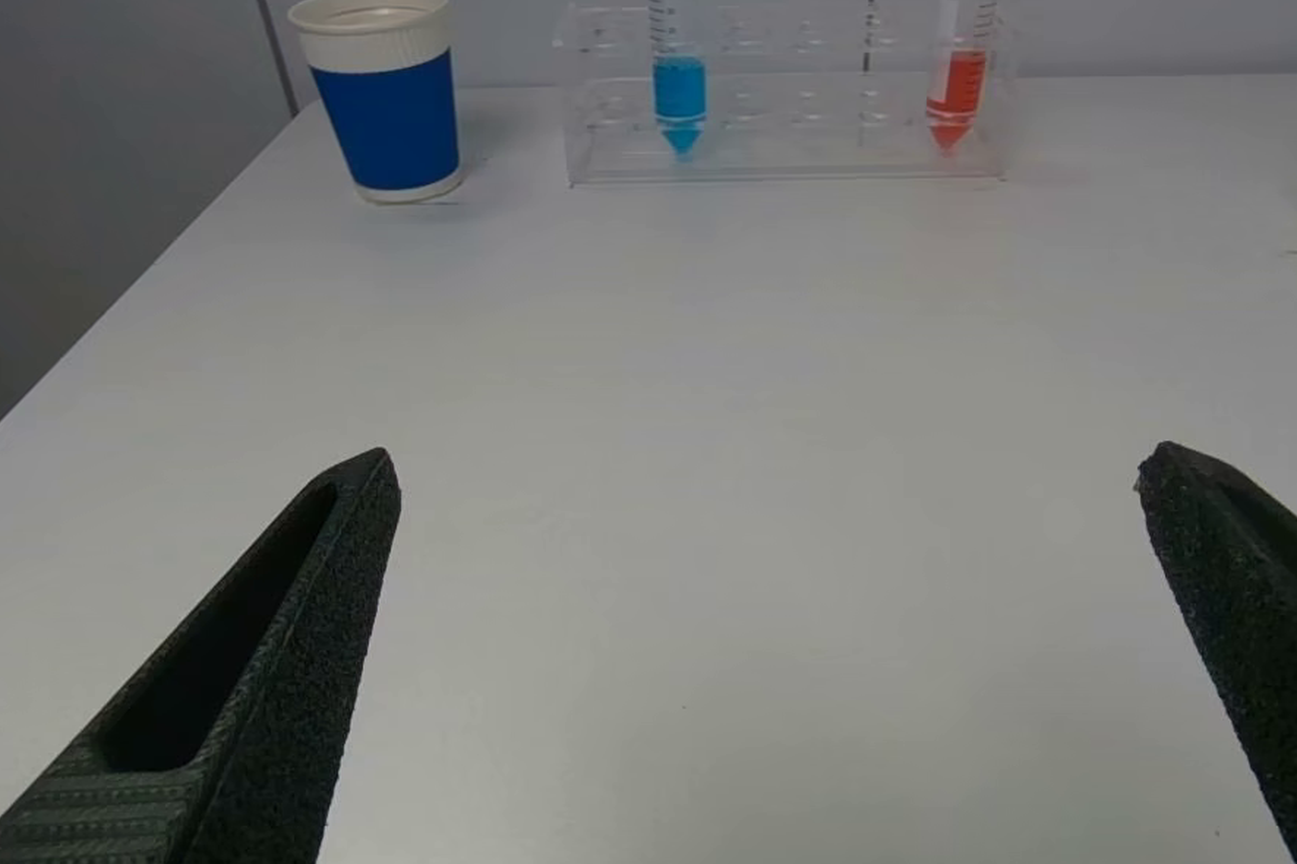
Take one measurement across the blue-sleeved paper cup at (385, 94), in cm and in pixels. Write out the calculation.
True size ≈ 6.3 cm
Edge pixels: (323, 99), (453, 89)
Size in pixels = √((453 − 323)² + (99 − 89)²) = 130 px
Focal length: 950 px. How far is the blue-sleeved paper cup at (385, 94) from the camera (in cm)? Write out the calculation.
Distance = focal length × true size / size in pixels = 950 × 6.3 / 130 = 46.0 cm
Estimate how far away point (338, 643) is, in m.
0.10
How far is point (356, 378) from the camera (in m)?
0.38
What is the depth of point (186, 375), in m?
0.39
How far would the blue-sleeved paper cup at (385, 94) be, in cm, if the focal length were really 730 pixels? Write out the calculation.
Distance = focal length × true size / size in pixels = 730 × 6.3 / 130 = 35.4 cm
